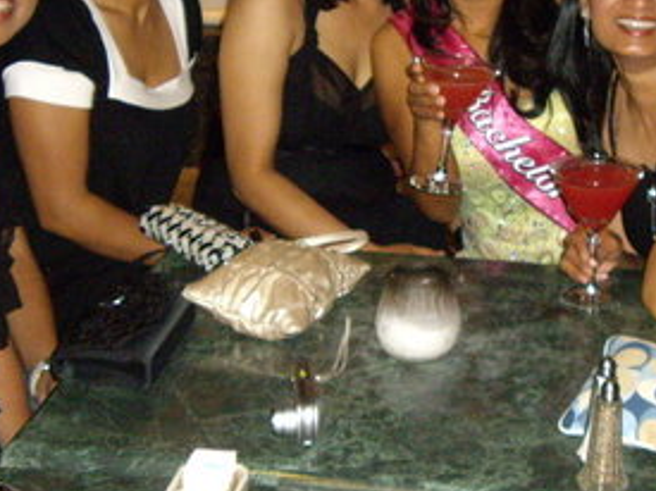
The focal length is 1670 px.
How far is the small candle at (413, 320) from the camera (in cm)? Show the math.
Endpoints: (418, 265), (418, 363)
Physical size ≈ 10.8 cm
Size in pixels = 363 - 265 = 98 px
Distance = focal length · physical size / size in pixels = 1670 · 10.8 / 98 = 184.0 cm
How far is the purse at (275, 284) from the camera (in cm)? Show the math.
Endpoints: (183, 295), (368, 265)
Physical size ≈ 22.5 cm
Size in pixels = √((368 - 183)² + (295 - 265)²) = 187 px
Distance = focal length · physical size / size in pixels = 1670 · 22.5 / 187 = 200.9 cm
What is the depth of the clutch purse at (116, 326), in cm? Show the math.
Endpoints: (171, 272), (65, 377)
Physical size ≈ 17.2 cm
Size in pixels = √((171 - 65)² + (377 - 272)²) = 149 px
Distance = focal length · physical size / size in pixels = 1670 · 17.2 / 149 = 192.8 cm
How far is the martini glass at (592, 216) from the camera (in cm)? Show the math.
Endpoints: (612, 160), (566, 298)
Physical size ≈ 17.3 cm
Size in pixels = √((612 - 566)² + (298 - 160)²) = 145 px
Distance = focal length · physical size / size in pixels = 1670 · 17.3 / 145 = 199.2 cm
